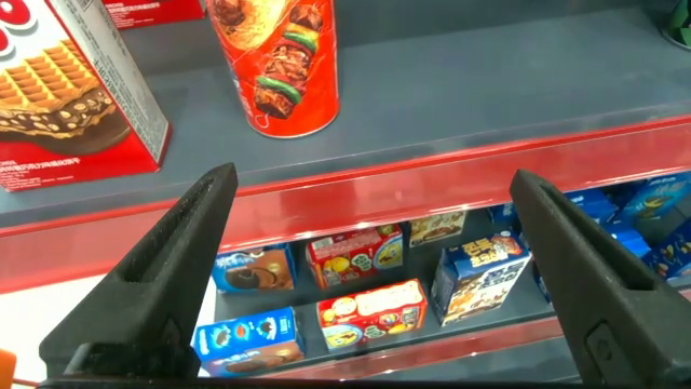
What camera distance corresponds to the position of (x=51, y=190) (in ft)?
0.712

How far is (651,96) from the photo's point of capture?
0.244 meters

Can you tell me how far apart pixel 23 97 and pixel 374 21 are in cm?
26.8

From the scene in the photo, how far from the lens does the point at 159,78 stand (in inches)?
11.35

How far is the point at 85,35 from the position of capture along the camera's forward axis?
0.167 m

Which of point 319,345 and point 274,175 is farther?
point 319,345

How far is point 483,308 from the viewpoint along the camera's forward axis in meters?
0.527

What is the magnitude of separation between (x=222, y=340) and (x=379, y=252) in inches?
10.12

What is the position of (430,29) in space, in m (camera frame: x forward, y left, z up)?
(0.314, -0.077, 0.151)

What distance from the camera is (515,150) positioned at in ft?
0.700

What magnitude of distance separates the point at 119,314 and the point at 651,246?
740mm

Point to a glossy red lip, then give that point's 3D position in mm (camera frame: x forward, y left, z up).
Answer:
(455, 160), at (212, -66, 23)

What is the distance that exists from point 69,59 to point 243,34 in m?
0.082

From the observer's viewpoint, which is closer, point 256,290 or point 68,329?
point 68,329

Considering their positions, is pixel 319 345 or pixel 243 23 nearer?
pixel 243 23

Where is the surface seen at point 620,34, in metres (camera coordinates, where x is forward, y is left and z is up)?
(0.296, -0.234, 0.139)

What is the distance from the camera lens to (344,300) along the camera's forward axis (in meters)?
0.490

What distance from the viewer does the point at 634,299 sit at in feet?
0.248
